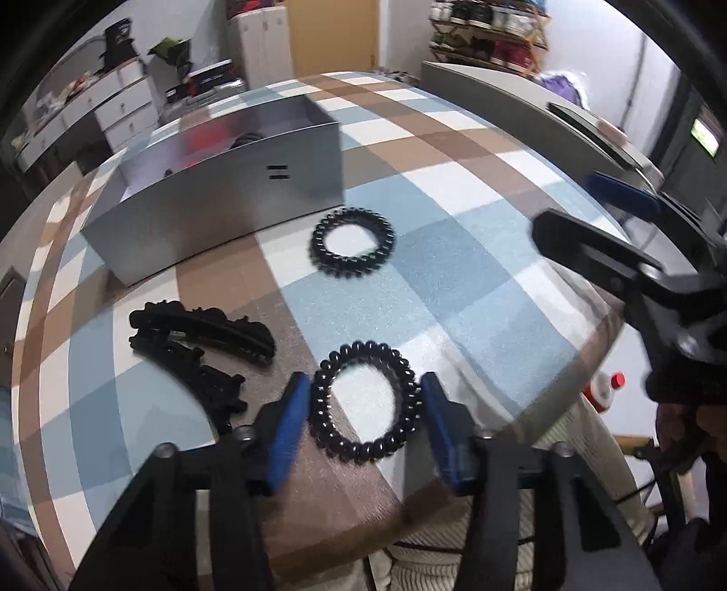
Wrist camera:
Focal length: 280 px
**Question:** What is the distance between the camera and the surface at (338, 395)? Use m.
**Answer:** About 0.123 m

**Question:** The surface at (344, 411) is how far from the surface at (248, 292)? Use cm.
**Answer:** About 8.6 cm

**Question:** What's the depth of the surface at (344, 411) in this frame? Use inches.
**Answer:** About 4.7 in

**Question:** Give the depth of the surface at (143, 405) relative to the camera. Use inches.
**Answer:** About 4.5 in

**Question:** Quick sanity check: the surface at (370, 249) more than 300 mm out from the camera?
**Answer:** No

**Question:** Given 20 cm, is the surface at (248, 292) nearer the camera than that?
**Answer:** Yes

